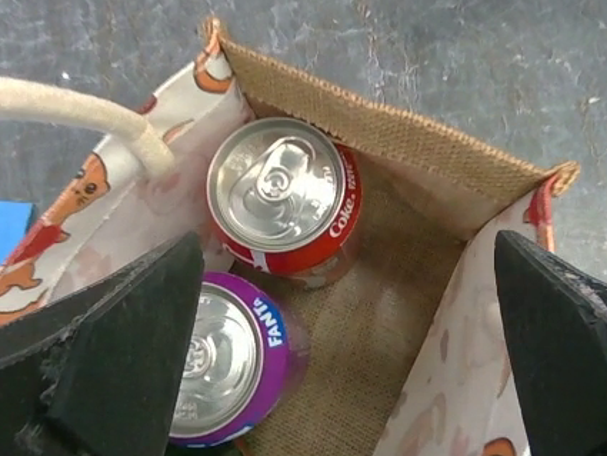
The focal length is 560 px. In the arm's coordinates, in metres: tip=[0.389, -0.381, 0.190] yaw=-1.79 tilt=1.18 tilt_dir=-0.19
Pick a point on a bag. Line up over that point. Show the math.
Bag: at (400, 422)
Where the gripper would land: (372, 293)
Error right in the picture ~ 0.013 m
Error up in the picture ~ -0.065 m
Picture right, in the arm's axes = (cos(yaw), sin(yaw)) = (cos(-1.79), sin(-1.79)) = (-0.217, -0.976)
Picture up, in the arm's axes = (-sin(yaw), cos(yaw)) = (0.976, -0.217)
Move = error right * picture right + error up * picture up = 0.013 * (-0.217, -0.976) + (-0.065) * (0.976, -0.217) = (-0.066, 0.001) m
Target = tip + move = (0.389, -0.381) + (-0.066, 0.001) = (0.323, -0.380) m
Distance to move = sqrt((-0.066)**2 + 0.001**2) = 0.066 m
Lined up before moving (within 0.02 m)? 0.066 >= 0.02, so no
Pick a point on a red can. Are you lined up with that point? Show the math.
Red can: at (283, 186)
Where the gripper would land: (372, 293)
Error right in the picture ~ -0.029 m
Error up in the picture ~ 0.032 m
Picture right, in the arm's axes = (cos(yaw), sin(yaw)) = (cos(-1.79), sin(-1.79)) = (-0.217, -0.976)
Picture up, in the arm's axes = (-sin(yaw), cos(yaw)) = (0.976, -0.217)
Move = error right * picture right + error up * picture up = -0.029 * (-0.217, -0.976) + 0.032 * (0.976, -0.217) = (0.038, 0.021) m
Target = tip + move = (0.389, -0.381) + (0.038, 0.021) = (0.427, -0.360) m
Distance to move = sqrt(0.038**2 + 0.021**2) = 0.043 m
Lined up (within 0.02 m)? 0.043 >= 0.02, so no
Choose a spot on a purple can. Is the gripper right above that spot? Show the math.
Purple can: at (246, 363)
Where the gripper would land: (372, 293)
Error right in the picture ~ -0.042 m
Error up in the picture ~ -0.033 m
Picture right, in the arm's axes = (cos(yaw), sin(yaw)) = (cos(-1.79), sin(-1.79)) = (-0.217, -0.976)
Picture up, in the arm's axes = (-sin(yaw), cos(yaw)) = (0.976, -0.217)
Move = error right * picture right + error up * picture up = -0.042 * (-0.217, -0.976) + (-0.033) * (0.976, -0.217) = (-0.023, 0.048) m
Target = tip + move = (0.389, -0.381) + (-0.023, 0.048) = (0.366, -0.333) m
Distance to move = sqrt((-0.023)**2 + 0.048**2) = 0.053 m
Lined up (within 0.02 m)? 0.053 >= 0.02, so no
